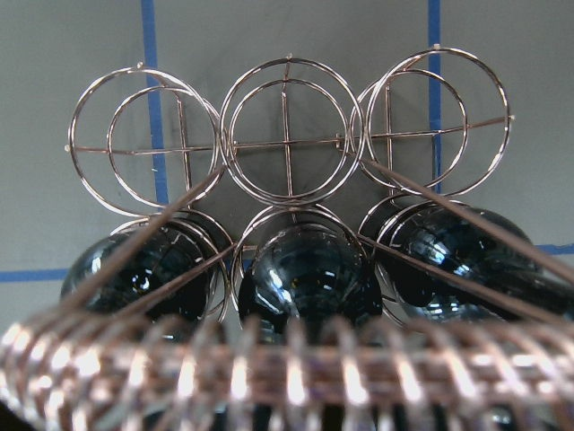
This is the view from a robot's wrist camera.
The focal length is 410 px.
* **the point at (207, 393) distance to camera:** 0.11 m
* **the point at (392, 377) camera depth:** 0.12 m
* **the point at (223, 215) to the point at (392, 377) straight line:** 0.27 m
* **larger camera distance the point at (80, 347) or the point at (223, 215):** The point at (223, 215)
